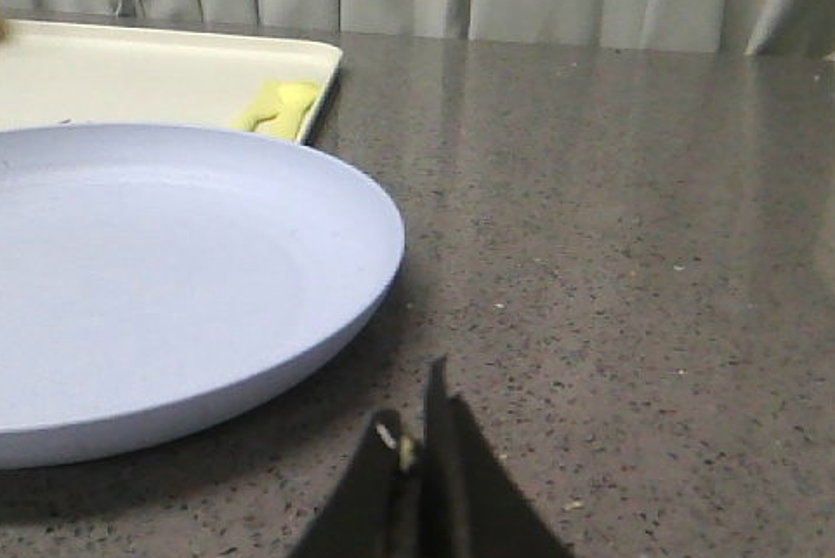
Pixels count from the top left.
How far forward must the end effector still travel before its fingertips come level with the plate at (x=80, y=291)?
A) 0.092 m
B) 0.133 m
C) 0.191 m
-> C) 0.191 m
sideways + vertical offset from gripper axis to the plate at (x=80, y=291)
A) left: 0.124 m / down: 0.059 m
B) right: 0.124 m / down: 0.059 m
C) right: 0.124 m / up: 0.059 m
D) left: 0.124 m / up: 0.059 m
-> A) left: 0.124 m / down: 0.059 m
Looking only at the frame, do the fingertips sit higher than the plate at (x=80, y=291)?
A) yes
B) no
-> B) no
